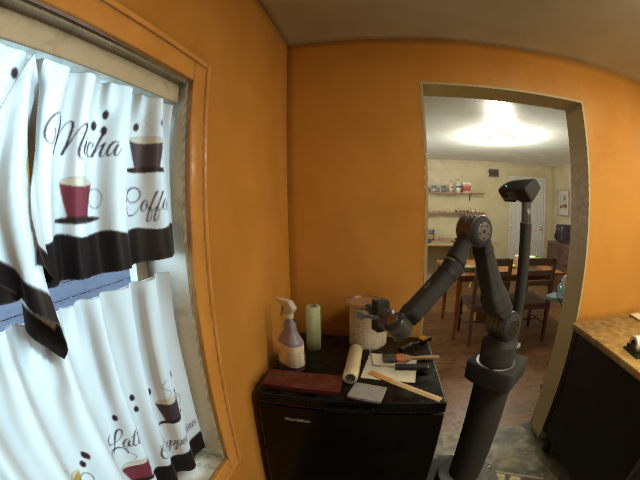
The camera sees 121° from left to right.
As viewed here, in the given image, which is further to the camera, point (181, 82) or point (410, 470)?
point (410, 470)

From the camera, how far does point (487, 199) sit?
5.18 m

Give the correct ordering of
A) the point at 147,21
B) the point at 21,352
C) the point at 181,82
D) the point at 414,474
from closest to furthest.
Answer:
the point at 21,352
the point at 147,21
the point at 181,82
the point at 414,474

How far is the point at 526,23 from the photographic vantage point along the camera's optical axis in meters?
0.88

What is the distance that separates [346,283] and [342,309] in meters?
0.13

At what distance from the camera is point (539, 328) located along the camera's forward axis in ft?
9.63

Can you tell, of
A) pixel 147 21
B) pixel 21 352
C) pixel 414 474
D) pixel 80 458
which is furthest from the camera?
pixel 414 474

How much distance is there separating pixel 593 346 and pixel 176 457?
69.66 inches

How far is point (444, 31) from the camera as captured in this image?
1111 millimetres

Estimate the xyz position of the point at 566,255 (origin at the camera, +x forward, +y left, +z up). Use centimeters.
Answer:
(384.3, -405.4, -25.5)

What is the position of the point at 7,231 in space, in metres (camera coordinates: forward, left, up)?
(0.226, 0.376, 0.010)

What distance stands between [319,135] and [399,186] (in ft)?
1.45

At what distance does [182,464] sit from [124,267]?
0.58m

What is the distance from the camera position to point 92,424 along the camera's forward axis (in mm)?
357

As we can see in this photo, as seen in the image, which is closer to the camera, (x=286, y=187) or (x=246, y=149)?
(x=246, y=149)

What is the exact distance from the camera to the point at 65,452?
0.30m

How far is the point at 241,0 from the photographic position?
79.8cm

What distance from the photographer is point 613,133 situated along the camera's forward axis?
1.05 metres

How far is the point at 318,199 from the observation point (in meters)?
1.41

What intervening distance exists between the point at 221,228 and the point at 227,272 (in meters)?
0.13

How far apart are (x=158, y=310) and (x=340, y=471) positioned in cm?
92.2

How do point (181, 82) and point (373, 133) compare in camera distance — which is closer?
point (181, 82)

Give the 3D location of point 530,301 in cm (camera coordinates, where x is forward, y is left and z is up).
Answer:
(268.4, -226.9, -66.3)
